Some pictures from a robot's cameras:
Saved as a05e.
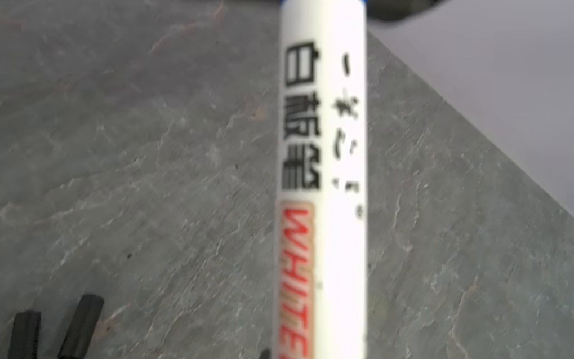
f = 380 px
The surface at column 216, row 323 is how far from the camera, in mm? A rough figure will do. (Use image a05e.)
approx. 267 millimetres
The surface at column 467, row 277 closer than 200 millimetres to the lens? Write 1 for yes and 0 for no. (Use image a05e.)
0
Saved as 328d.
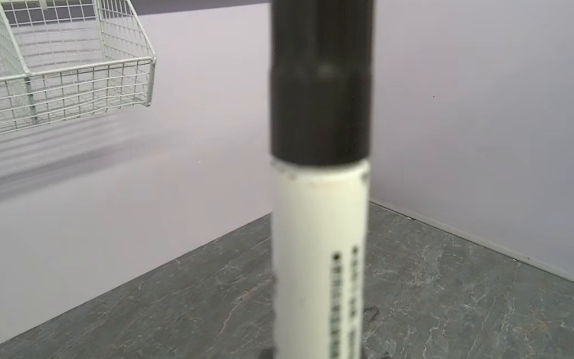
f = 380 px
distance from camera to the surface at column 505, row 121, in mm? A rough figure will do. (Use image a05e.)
approx. 575 millimetres
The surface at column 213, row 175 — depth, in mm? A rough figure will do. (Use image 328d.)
approx. 644 millimetres
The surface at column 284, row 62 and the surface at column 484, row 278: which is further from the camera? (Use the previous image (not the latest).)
the surface at column 484, row 278
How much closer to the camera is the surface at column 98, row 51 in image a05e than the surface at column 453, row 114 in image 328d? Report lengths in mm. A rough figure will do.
244 millimetres
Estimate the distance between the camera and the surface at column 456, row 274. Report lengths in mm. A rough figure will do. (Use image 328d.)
approx. 524 millimetres
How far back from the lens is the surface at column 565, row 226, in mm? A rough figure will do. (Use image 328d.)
approx. 534 millimetres
